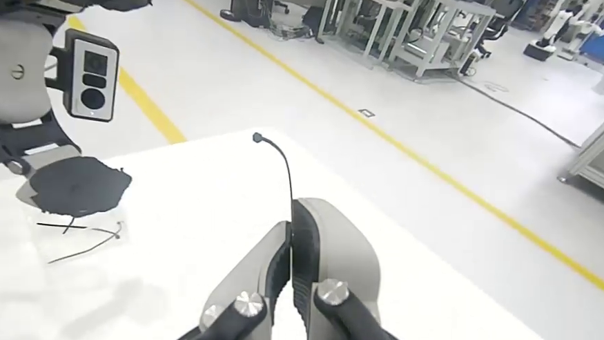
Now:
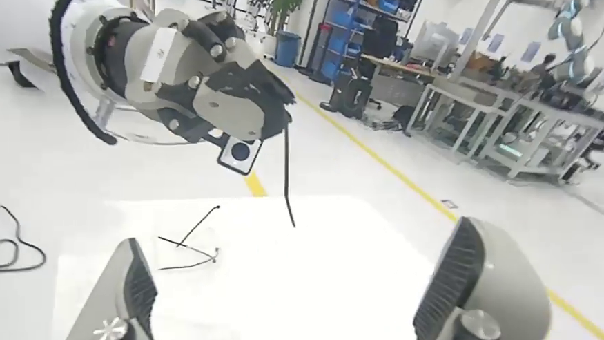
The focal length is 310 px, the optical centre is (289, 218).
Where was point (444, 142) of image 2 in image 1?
[357, 45]
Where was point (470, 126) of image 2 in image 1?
[379, 25]
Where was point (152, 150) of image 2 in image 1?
hidden
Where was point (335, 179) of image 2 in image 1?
[252, 103]
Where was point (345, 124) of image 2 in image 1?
[252, 35]
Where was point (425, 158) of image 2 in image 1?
[340, 67]
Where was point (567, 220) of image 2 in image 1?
[465, 112]
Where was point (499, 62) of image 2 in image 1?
out of view
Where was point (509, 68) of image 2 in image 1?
out of view
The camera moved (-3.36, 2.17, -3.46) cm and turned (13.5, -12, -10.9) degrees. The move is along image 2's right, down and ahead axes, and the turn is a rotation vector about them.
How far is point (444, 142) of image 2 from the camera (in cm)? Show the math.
In image 1: (357, 45)
Lens distortion: small
Corrected for the turn = (357, 45) rotated by (-13.5, 12, 10.9) degrees = (444, 143)
Disparity in y = 143 - 142 = 1 px, too small to triangulate
Estimated depth: about 411.8 cm
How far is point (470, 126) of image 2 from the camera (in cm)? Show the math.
In image 1: (379, 25)
Lens distortion: small
Corrected for the turn = (379, 25) rotated by (-13.5, 12, 10.9) degrees = (470, 127)
Disparity in y = 127 - 126 = 1 px, too small to triangulate
Estimated depth: about 368.3 cm
